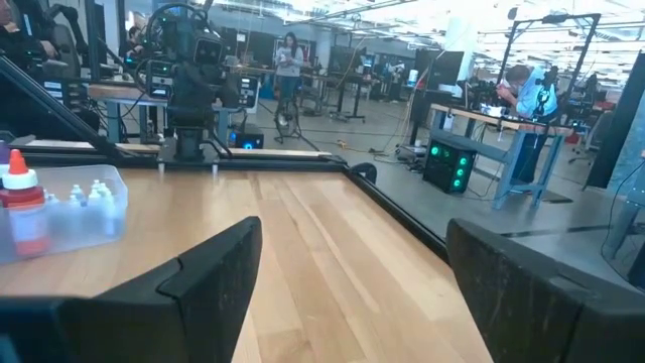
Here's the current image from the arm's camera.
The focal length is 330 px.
Query: How far ahead, along the approach direction, is the bottle near [21, 195] from the gripper fingers? Roughly is fine.
Result: Counting only the direction the gripper points, the bottle near [21, 195] is ahead of the jaw tips by 22 cm.
Query: Please say if the bottle near [21, 195] is on the left or right of the tool.
Result: To bring the tool in line with the bottle near [21, 195], nudge it left.
